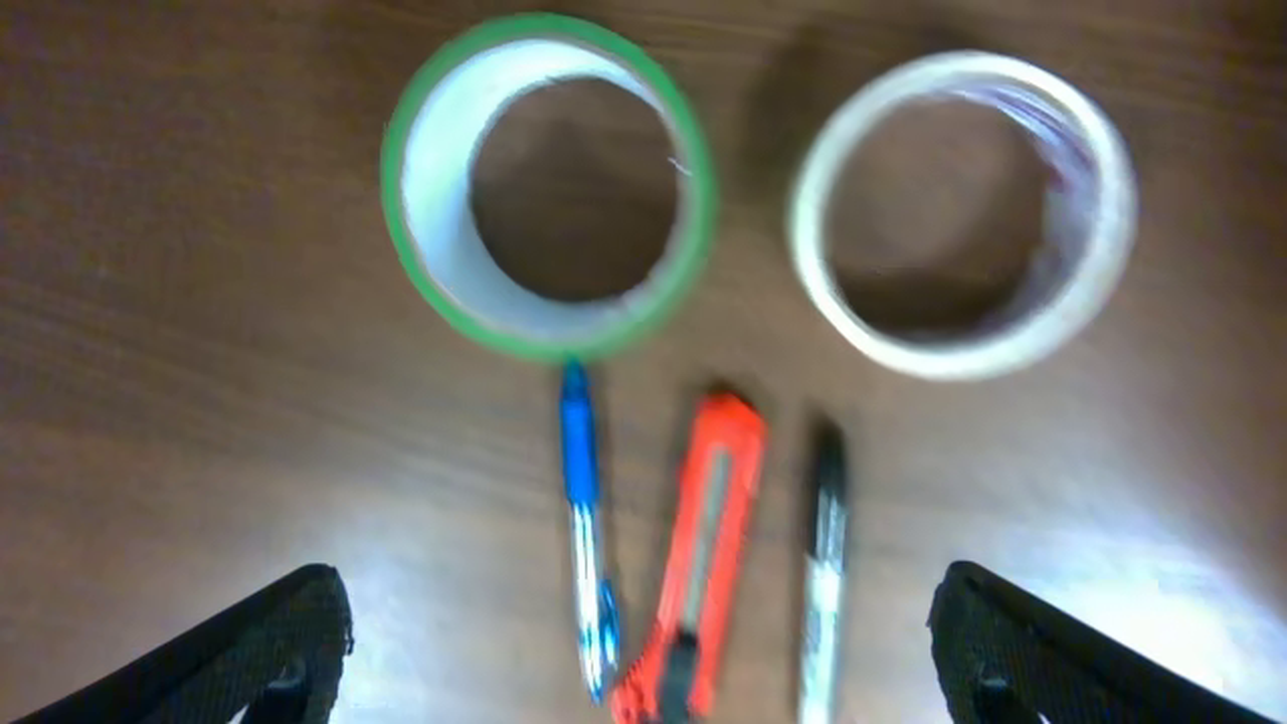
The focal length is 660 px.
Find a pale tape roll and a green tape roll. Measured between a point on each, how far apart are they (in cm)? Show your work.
Pale tape roll: pixel (1074, 272), depth ≈ 19.1 cm
Green tape roll: pixel (525, 51), depth ≈ 17.7 cm
Difference in the image plane ≈ 16.9 cm
Depth difference = 19.1 − 17.7 = 1.4 cm
Total distance = √(difference in the image plane² + depth difference²) = √(16.9² + 1.4²) = 17.0 cm
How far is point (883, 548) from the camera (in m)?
0.244
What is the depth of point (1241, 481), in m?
0.224
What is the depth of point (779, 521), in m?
0.246
